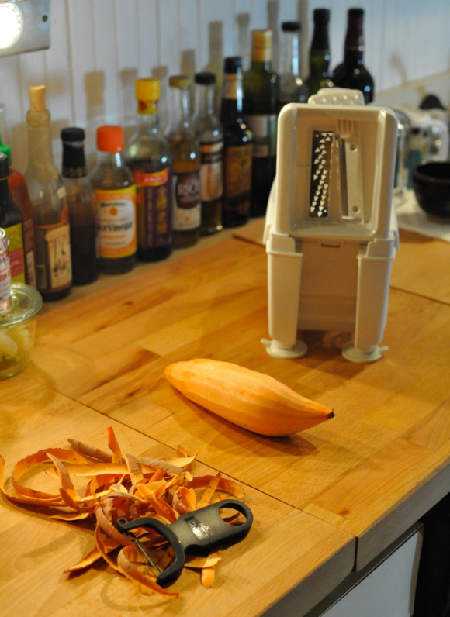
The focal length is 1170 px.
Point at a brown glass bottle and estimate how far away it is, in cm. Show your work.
Location: (261, 118)
Endpoints: (261, 30), (262, 215)
Size in the image = √((262 - 261)² + (215 - 30)²) = 185 px
Actual size ≈ 26.2 cm
Distance = focal length · actual size / size in the image = 1170 · 26.2 / 185 = 165.7 cm
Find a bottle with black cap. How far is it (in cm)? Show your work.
Location: (234, 147)
Endpoints: (233, 56), (236, 226)
Size in the image = √((236 - 233)² + (226 - 56)²) = 170 px
Actual size ≈ 23.9 cm
Distance = focal length · actual size / size in the image = 1170 · 23.9 / 170 = 164.5 cm
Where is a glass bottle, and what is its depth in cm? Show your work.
Location: (47, 203)
Endpoints: (35, 85), (57, 299)
Size in the image = √((57 - 35)² + (299 - 85)²) = 215 px
Actual size ≈ 26.1 cm
Distance = focal length · actual size / size in the image = 1170 · 26.1 / 215 = 142.0 cm
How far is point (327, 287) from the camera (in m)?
1.322
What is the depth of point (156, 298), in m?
1.460
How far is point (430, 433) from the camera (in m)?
1.196
